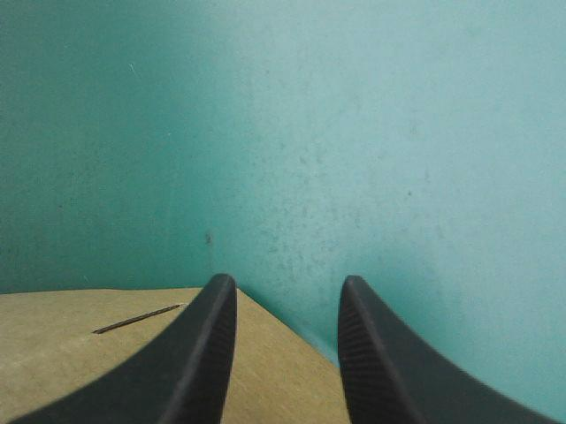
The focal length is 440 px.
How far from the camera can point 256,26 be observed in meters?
0.31

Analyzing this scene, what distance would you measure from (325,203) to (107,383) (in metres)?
0.22

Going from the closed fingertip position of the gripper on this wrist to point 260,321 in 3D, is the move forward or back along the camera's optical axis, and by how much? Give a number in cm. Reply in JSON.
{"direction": "forward", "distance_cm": 14.0}

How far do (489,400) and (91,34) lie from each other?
369mm

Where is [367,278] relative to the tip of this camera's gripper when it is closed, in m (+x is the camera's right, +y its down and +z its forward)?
(0.050, 0.021, 0.143)

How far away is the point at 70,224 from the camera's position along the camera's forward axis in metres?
0.32

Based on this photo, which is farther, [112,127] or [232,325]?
[112,127]

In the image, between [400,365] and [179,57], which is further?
[179,57]

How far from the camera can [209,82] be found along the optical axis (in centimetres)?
31.5

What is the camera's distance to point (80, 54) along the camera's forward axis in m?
0.35

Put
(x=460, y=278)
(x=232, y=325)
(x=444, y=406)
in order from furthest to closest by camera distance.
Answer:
(x=460, y=278)
(x=232, y=325)
(x=444, y=406)

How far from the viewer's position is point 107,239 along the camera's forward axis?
1.025ft

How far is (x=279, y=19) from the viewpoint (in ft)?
1.01

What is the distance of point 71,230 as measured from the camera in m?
0.32

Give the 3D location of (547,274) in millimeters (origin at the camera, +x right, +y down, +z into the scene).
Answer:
(146, 46, 242)

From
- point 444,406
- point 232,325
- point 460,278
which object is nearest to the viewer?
point 444,406

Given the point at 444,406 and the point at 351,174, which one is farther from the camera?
the point at 351,174

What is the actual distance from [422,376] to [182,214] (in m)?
0.25

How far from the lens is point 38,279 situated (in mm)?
319

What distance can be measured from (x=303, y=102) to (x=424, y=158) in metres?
0.09

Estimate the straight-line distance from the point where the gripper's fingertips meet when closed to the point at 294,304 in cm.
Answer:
15.6

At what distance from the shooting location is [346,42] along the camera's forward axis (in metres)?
0.29

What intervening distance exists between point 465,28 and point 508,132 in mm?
72

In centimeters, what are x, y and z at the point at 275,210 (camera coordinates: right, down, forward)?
(-0.4, 1.3, 28.7)

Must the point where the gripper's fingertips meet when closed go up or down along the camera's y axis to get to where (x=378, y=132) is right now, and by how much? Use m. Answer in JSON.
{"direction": "up", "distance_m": 0.070}

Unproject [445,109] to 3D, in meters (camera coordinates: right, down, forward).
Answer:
(0.101, -0.051, 0.271)

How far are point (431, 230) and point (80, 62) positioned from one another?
288mm
